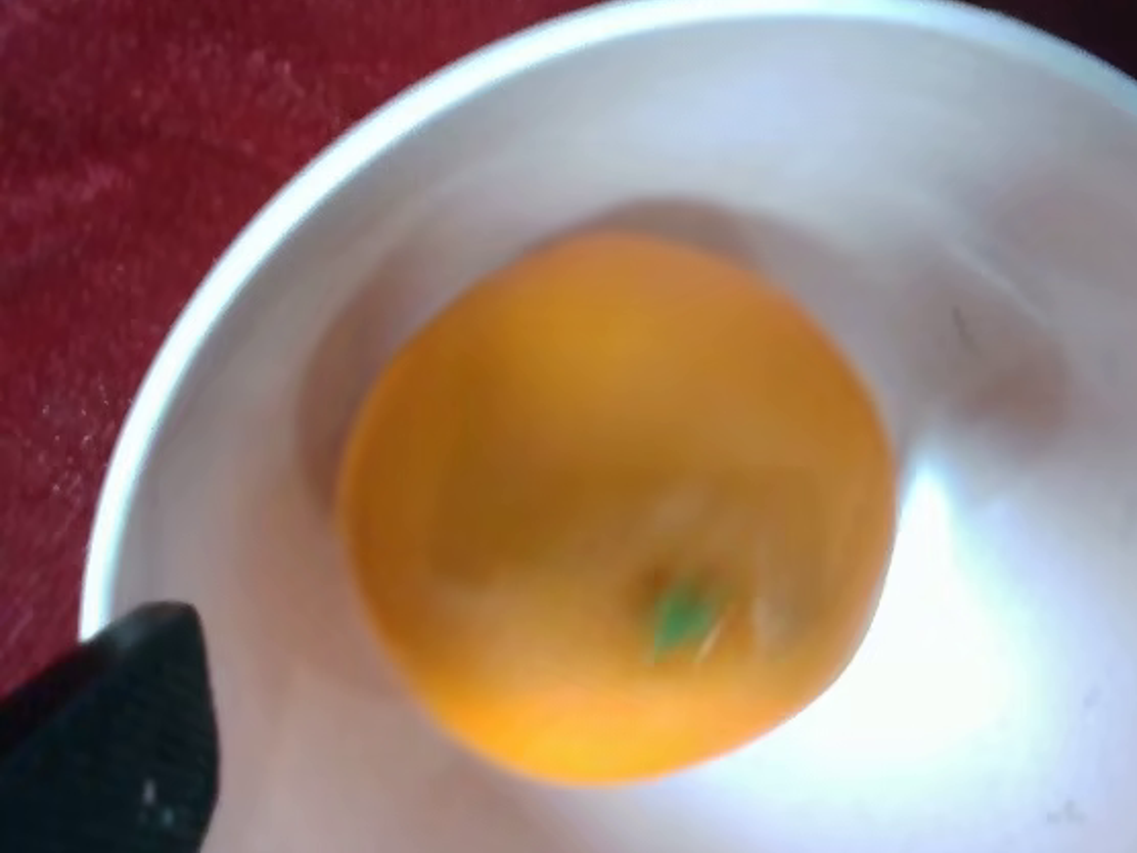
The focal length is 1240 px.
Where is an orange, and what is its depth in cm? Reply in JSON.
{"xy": [616, 502], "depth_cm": 15.8}
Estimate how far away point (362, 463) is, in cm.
16.7
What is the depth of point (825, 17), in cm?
13.3
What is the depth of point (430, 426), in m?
0.164
